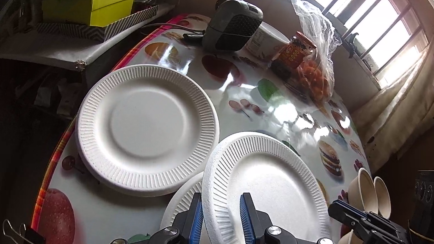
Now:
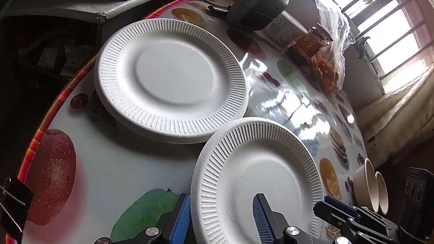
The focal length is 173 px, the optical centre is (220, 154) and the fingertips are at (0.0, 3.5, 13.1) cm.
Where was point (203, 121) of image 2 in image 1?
[173, 171]
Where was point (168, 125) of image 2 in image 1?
[141, 181]
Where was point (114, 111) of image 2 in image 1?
[96, 173]
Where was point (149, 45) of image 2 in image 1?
[121, 98]
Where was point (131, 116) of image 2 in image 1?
[109, 177]
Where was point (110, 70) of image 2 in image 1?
[88, 133]
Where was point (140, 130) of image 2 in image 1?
[119, 189]
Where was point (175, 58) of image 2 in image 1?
[145, 108]
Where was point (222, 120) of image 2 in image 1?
[192, 166]
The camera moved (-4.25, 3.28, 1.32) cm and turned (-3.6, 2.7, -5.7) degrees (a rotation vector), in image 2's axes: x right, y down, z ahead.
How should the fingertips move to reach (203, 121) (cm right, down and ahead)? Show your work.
In image 1: (173, 171)
Lens distortion: small
Without the rotation = (173, 171) rotated by (3.6, -2.7, 5.7) degrees = (163, 155)
Disparity in x = 163 − 203 = -40 px
Pixels from centre = 163 − 220 = -57 px
Depth = (focal length × move right − pixels from centre × move ahead) / disparity = (173 × (-4.25) − (-57) × 1.32) / (-40) = (-735.25 − (-75.24)) / (-40) = -660.01 / (-40) = 16.5 cm
Right of the camera = (x − centre x) × depth / focal length = (203 − 220) × 16.5 / 173 = -1.6 cm
Down from the camera = (y − centre y) × depth / focal length = (121 − 154) × 16.5 / 173 = -3.1 cm
From the fingertips = (right, down, depth) − fingertips = (-1.6, -3.1, 16.5) − (0.0, 3.5, 13.1) = (-1.6, -6.6, 3.4) cm
Would closing now pinch that exact spot? no
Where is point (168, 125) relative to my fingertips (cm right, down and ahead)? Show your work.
In image 1: (141, 181)
Lens distortion: too large to triangulate
Depth ≈ 14.0 cm
Right of the camera ≈ -4.4 cm
Down from the camera ≈ -2.4 cm
From the fingertips = (right, down, depth) − fingertips = (-4.4, -2.4, 14.0) − (0.0, 3.5, 13.1) = (-4.4, -5.9, 0.9) cm
Would closing now pinch that exact spot? no
